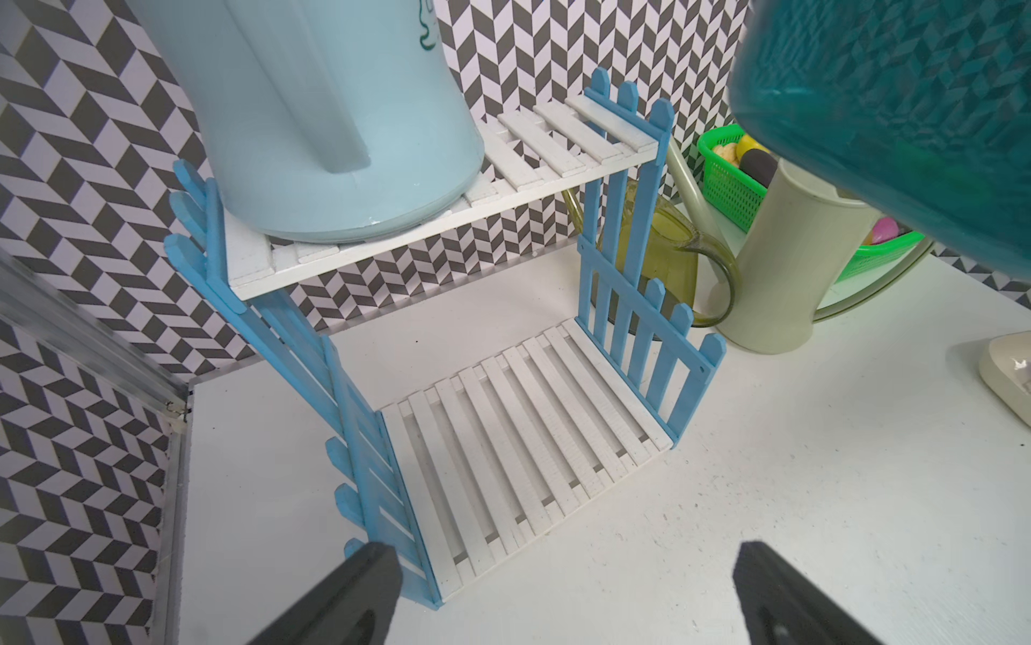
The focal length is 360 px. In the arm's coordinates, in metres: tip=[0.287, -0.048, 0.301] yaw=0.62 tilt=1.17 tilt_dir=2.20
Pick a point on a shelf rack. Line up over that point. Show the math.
Shelf rack: at (519, 446)
Spot straight below the gripper: (548, 626)
Gap right in the picture: about -0.029 m
Gap up in the picture: about 0.157 m
Picture right, in the arm's axes = (cos(yaw), sin(yaw)) = (cos(0.62), sin(0.62)) = (0.814, 0.581)
Picture up, in the arm's axes = (-sin(yaw), cos(yaw)) = (-0.581, 0.814)
Move = gap right * picture right + gap up * picture up = -0.029 * (0.814, 0.581) + 0.157 * (-0.581, 0.814) = (-0.115, 0.111) m
Target = tip + move = (0.287, -0.048) + (-0.115, 0.111) = (0.172, 0.063) m
Length of the move = sqrt((-0.115)^2 + 0.111^2) = 0.160 m
Lined up before moving (within 0.02 m)? 0.160 >= 0.02, so no
